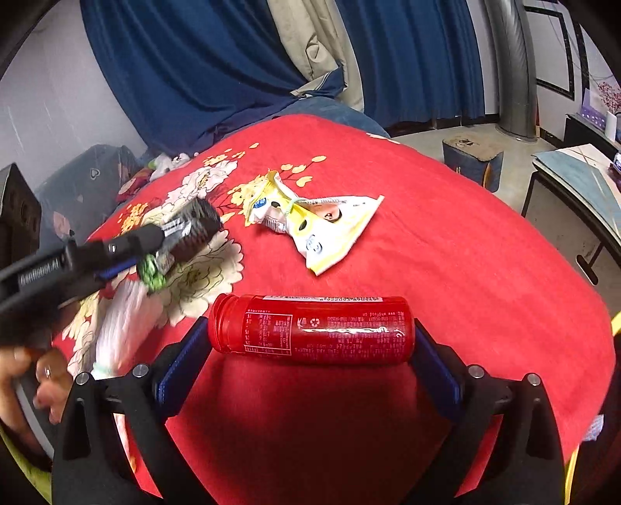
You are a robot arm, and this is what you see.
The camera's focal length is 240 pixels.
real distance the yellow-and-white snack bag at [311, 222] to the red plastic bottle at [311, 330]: 9 centimeters
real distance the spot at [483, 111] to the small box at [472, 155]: 122 centimeters
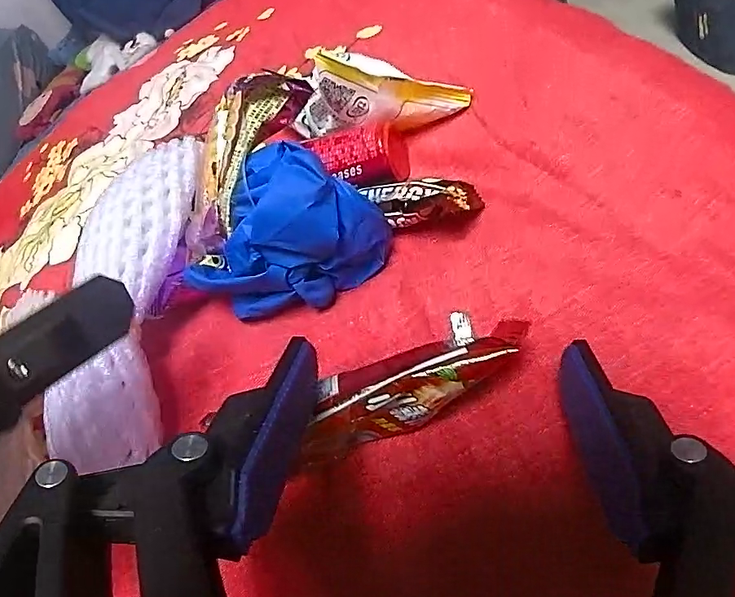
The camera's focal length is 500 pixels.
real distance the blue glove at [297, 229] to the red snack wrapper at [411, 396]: 6 centimeters
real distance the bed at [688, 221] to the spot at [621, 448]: 10 centimeters
